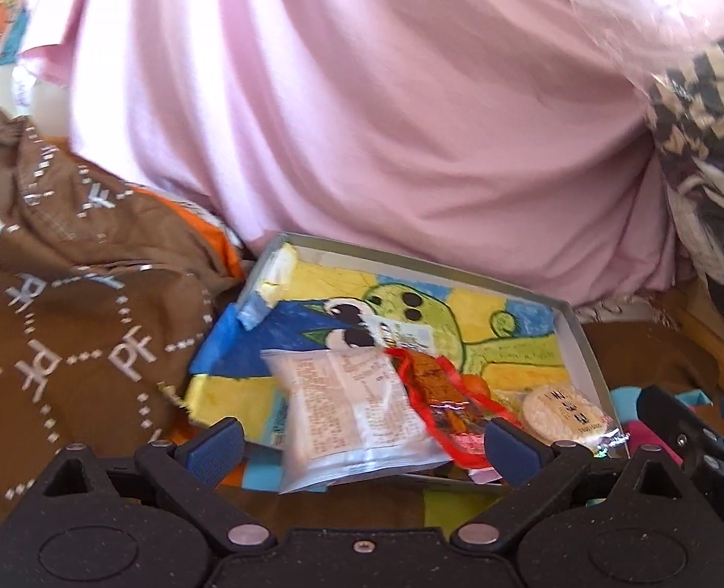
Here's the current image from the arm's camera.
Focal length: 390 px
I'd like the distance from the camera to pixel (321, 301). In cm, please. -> 39.4 centimeters
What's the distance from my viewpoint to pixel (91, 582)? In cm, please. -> 3.6 centimeters
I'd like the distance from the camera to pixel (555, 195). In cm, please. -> 44.5 centimeters
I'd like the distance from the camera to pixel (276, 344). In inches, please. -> 13.1 inches
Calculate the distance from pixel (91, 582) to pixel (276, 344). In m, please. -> 0.299 meters
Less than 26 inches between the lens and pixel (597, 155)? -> yes
